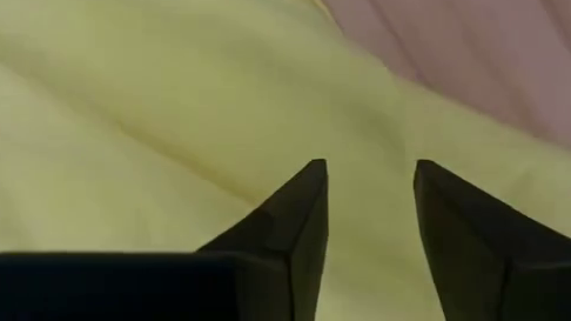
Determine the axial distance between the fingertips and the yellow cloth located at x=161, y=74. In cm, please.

4.3

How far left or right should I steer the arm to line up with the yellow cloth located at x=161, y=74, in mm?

75 to the left

